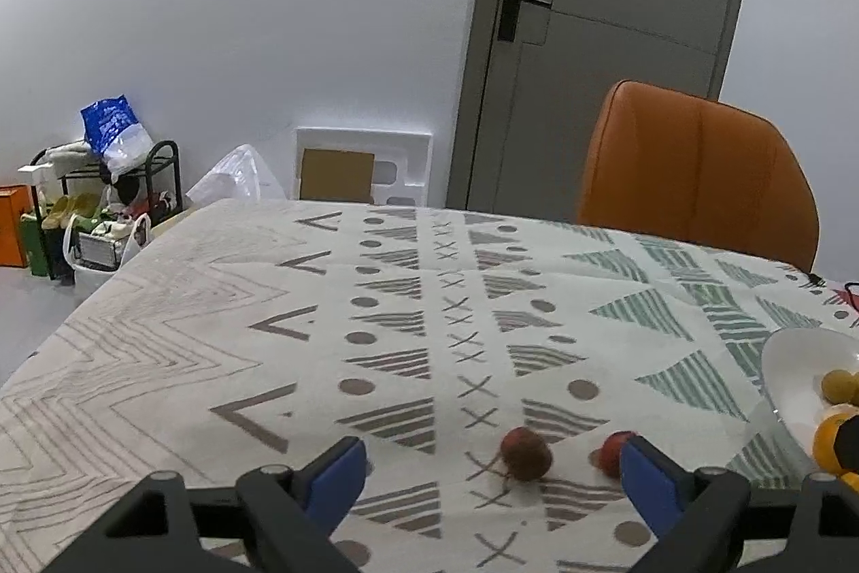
The true width of the small reddish-brown round fruit at (525, 452) is 2.2cm.
Straight-line distance, the patterned cloth at (260, 335) to the small reddish-brown round fruit at (525, 452): 17.7cm.
Weighing the small reddish-brown round fruit at (525, 452) against the white plate for camera distance, the nearer is the small reddish-brown round fruit.
